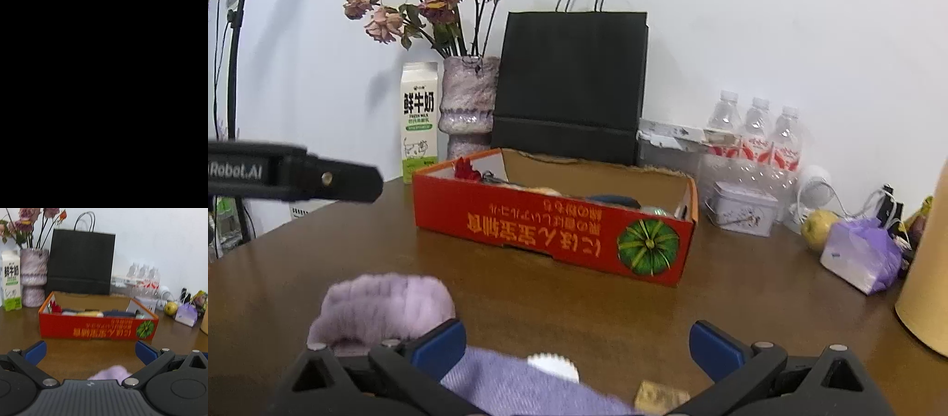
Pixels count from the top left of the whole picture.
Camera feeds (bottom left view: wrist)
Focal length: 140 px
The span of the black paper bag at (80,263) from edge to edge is 25 cm.
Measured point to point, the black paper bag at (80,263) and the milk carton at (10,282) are 28 cm apart.
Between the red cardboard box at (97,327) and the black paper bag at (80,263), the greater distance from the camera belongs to the black paper bag.
